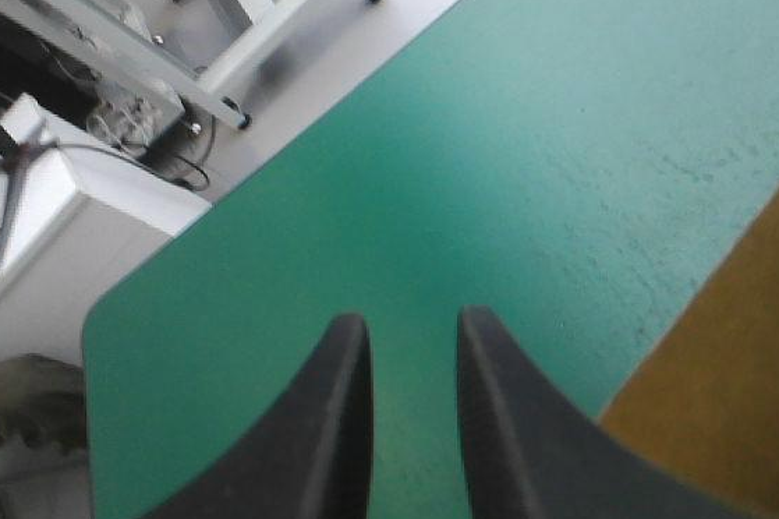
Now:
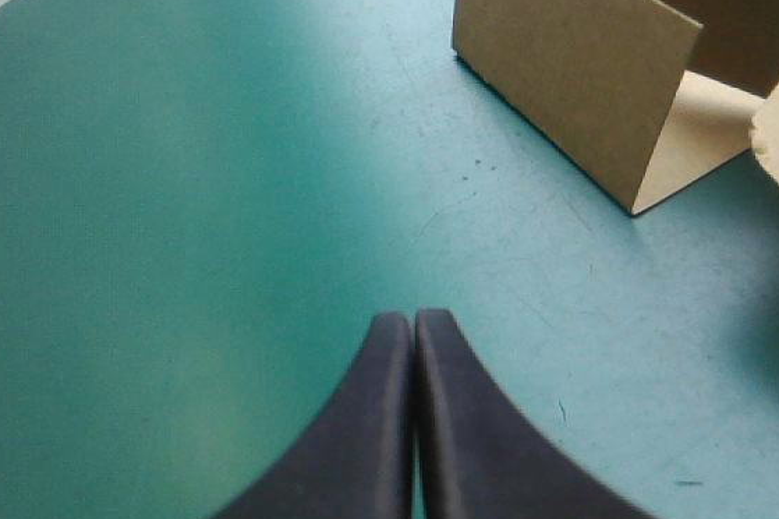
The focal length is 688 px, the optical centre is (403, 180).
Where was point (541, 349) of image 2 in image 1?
out of view
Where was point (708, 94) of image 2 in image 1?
out of view
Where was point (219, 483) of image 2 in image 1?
out of view
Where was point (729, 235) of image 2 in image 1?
out of view
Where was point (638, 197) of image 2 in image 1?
out of view
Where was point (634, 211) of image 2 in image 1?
out of view
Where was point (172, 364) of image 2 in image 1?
out of view
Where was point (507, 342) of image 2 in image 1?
out of view
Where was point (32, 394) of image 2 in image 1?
out of view
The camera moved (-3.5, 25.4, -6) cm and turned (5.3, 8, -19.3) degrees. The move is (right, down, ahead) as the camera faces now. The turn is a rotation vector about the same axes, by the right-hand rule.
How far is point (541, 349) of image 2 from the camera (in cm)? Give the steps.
In image 1: out of view, so can't triangulate
Estimated depth ≈ 30.9 cm
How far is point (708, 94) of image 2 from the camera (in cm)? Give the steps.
In image 1: out of view, so can't triangulate
Estimated depth ≈ 38.6 cm
